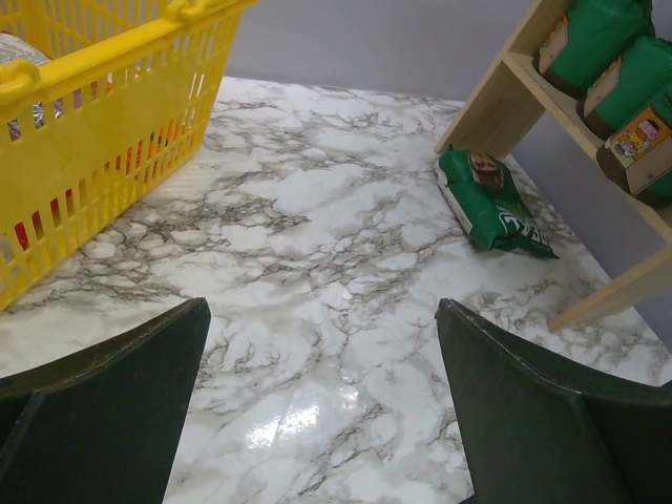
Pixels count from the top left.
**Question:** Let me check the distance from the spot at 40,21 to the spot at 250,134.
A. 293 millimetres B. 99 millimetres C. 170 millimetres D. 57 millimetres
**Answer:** A. 293 millimetres

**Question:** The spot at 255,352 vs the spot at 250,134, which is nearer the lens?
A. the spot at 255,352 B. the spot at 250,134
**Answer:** A. the spot at 255,352

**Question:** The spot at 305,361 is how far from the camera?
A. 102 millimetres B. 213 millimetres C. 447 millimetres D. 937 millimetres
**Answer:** C. 447 millimetres

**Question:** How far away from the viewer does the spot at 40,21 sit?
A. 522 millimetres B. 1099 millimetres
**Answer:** A. 522 millimetres

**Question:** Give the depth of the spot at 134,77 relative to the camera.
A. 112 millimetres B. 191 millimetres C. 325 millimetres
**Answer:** C. 325 millimetres

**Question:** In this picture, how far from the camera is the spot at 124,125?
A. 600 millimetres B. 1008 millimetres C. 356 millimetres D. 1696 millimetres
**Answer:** C. 356 millimetres

